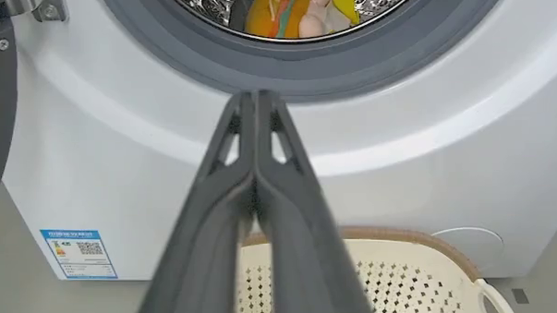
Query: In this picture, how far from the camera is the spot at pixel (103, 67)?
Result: approx. 0.388 meters
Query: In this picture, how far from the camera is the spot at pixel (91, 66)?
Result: approx. 0.386 meters
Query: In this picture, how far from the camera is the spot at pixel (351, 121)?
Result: approx. 0.437 meters
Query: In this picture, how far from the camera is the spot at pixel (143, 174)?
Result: approx. 0.460 meters
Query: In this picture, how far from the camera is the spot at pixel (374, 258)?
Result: approx. 0.536 meters
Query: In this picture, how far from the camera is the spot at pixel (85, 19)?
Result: approx. 0.355 meters
